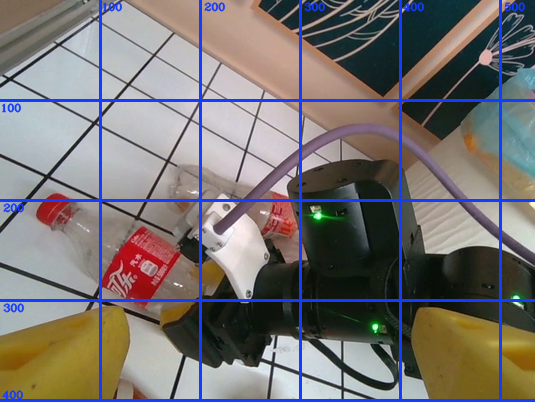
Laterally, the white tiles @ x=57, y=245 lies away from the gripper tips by 20.3cm to the left.
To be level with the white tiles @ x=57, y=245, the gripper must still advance 19.4cm.
